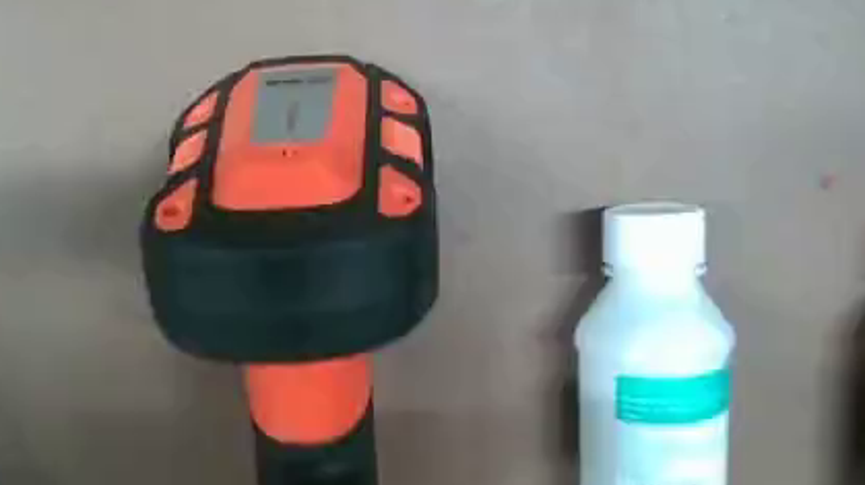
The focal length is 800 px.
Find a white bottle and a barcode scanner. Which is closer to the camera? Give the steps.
White bottle: at (657, 343), depth ≈ 22.5 cm
Barcode scanner: at (290, 236), depth ≈ 16.3 cm
Comparison: 16.3 < 22.5
Closer: barcode scanner
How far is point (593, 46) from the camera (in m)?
0.243
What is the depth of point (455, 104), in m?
0.247
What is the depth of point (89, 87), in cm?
24.5
